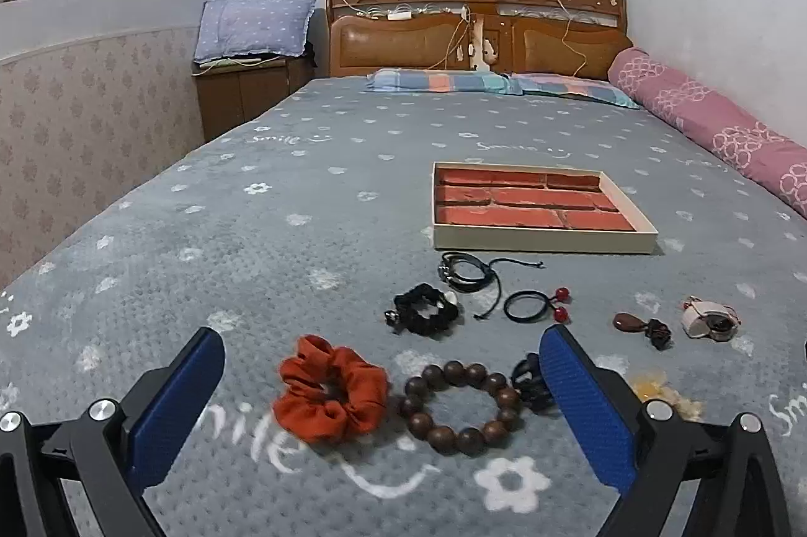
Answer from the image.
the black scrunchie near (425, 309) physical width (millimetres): 66
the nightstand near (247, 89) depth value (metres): 1.894
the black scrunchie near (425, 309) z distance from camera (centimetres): 39.2
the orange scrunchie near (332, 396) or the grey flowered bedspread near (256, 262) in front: orange scrunchie
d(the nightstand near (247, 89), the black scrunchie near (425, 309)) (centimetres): 186.7
